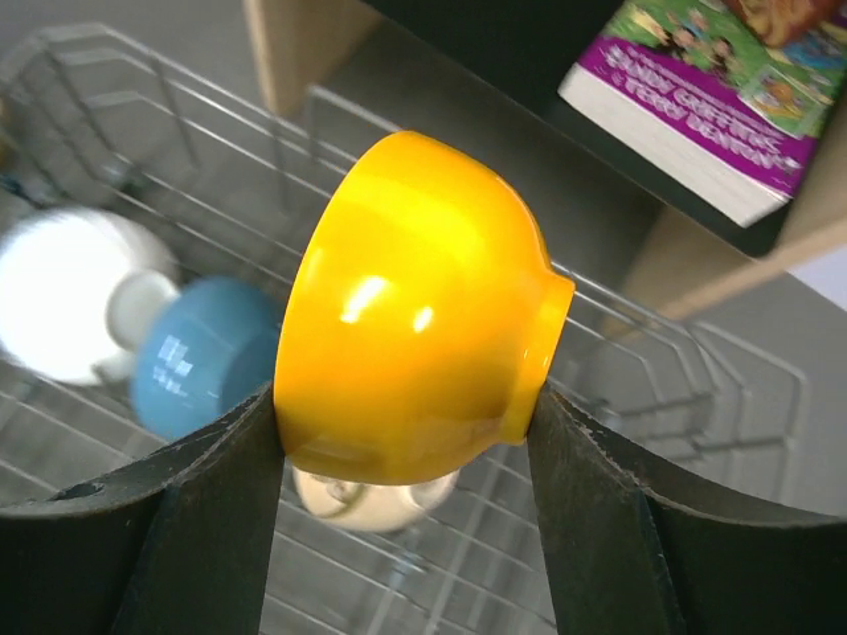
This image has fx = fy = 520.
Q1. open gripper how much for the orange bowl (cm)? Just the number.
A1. 6.5

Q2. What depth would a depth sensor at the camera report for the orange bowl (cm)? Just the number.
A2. 11.6

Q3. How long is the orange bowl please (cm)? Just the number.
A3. 9.1

